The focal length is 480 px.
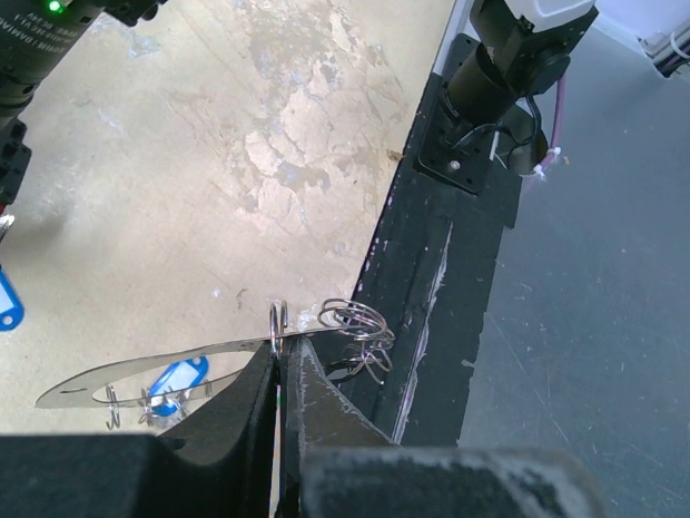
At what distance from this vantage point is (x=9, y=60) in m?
0.191

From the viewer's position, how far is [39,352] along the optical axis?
0.947 ft

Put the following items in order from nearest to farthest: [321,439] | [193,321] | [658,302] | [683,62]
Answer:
[321,439] < [193,321] < [658,302] < [683,62]

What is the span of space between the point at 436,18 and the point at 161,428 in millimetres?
513

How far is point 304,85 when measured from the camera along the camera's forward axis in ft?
1.472

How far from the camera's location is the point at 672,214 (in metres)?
0.559

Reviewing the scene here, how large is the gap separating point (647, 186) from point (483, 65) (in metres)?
0.268

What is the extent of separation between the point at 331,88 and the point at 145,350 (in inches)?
11.57

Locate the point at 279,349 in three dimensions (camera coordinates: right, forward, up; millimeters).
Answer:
(-18, 131, -25)

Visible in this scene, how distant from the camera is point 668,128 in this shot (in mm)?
620

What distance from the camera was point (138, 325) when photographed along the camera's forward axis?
317mm

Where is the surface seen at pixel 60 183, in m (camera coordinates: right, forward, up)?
(-0.207, 0.333, 0.055)

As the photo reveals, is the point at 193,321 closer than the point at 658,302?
Yes

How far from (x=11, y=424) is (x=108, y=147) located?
0.672 feet

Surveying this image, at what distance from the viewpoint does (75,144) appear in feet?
1.139

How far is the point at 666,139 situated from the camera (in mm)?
609

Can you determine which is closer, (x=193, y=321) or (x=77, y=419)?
(x=77, y=419)

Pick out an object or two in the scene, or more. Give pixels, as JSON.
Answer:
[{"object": "keyring", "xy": [135, 372]}]
